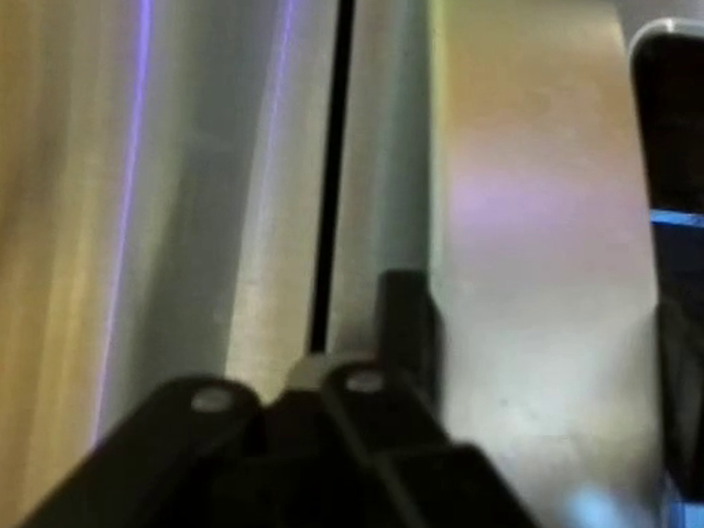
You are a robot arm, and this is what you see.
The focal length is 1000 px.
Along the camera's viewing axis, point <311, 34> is 198 millimeters out.
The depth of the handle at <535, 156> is 155 millimeters.
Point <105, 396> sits 181 millimeters from the camera.
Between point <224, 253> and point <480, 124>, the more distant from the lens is point <224, 253>.
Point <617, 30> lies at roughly 171 millimeters from the camera.
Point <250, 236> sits 188 millimeters from the camera.
